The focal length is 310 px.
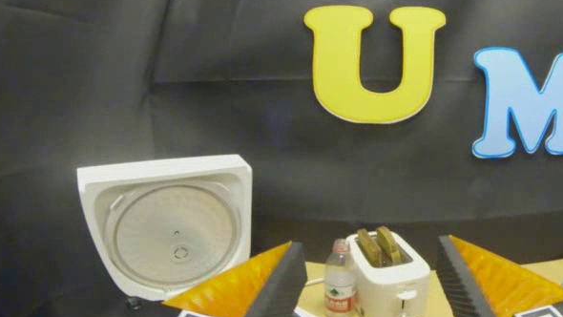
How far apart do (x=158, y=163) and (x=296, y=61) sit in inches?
20.12

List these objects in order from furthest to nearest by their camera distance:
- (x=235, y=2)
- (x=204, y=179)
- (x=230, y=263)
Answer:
(x=235, y=2)
(x=230, y=263)
(x=204, y=179)

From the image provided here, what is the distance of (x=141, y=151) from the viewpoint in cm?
89.7

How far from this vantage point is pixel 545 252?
62.2 centimetres

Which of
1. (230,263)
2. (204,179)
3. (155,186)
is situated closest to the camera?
(155,186)

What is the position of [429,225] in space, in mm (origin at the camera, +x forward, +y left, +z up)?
(730, -381, -219)

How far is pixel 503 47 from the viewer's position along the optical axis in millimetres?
563

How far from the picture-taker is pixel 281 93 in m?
0.789

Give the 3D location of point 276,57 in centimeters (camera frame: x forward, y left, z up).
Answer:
(77.6, 2.3, 30.0)

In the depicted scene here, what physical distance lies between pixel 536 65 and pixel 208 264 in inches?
35.46

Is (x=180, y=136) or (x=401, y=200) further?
(x=180, y=136)

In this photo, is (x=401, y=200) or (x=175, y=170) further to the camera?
(x=401, y=200)

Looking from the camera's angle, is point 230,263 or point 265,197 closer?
point 230,263

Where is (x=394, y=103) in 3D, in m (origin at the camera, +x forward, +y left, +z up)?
(0.692, -0.274, 0.150)

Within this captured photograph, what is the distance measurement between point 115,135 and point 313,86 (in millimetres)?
598

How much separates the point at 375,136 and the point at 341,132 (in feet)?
0.289

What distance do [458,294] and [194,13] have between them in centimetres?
100.8

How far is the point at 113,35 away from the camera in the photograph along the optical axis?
73.2 centimetres

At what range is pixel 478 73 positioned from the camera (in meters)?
0.607

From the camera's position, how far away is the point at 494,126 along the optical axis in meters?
0.618

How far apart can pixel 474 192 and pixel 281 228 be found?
548 millimetres

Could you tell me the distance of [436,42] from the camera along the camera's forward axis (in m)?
0.628

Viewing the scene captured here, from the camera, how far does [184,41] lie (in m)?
0.868
